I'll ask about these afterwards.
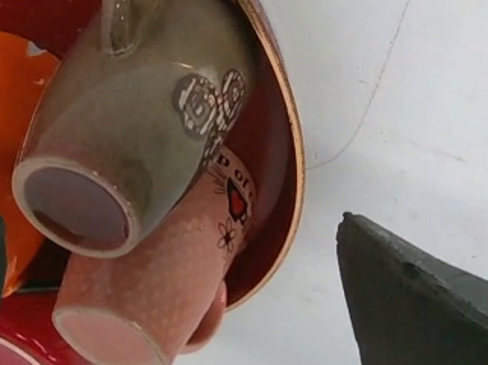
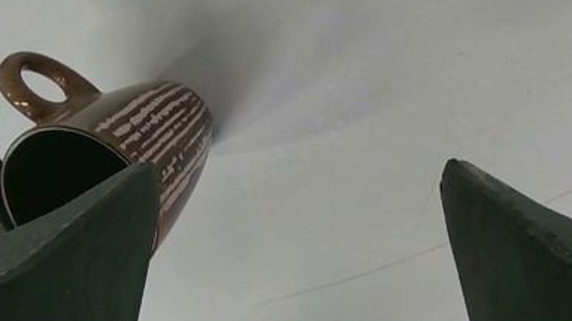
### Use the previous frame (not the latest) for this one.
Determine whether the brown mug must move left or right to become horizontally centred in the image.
right

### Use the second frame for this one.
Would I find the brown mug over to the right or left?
left

